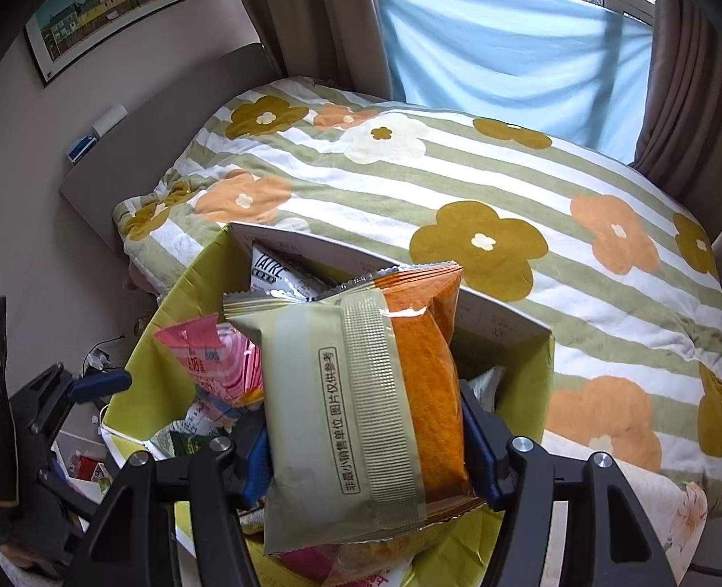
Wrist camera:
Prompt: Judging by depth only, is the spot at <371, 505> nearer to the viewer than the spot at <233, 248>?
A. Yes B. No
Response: A. Yes

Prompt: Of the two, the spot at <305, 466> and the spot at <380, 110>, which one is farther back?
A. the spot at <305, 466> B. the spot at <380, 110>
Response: B. the spot at <380, 110>

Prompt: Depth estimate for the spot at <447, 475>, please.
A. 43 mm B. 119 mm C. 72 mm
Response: C. 72 mm

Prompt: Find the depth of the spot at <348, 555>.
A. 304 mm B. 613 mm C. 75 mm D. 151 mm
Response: D. 151 mm

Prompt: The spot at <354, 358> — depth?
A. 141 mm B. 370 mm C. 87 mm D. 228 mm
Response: C. 87 mm

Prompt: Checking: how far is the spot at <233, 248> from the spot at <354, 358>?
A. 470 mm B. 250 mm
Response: B. 250 mm

